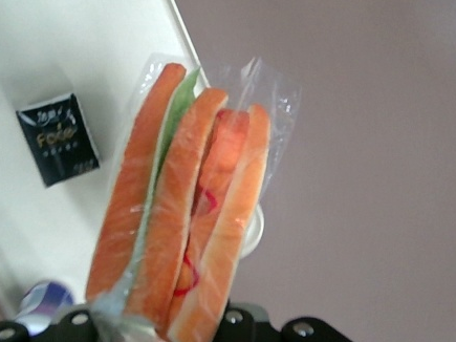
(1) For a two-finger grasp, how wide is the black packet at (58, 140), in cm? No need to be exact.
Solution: 5 cm
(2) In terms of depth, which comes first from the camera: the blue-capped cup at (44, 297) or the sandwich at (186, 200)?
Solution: the sandwich
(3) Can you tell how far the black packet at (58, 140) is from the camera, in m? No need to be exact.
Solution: 0.36 m
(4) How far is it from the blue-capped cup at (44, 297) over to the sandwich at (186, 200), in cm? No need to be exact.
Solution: 31 cm
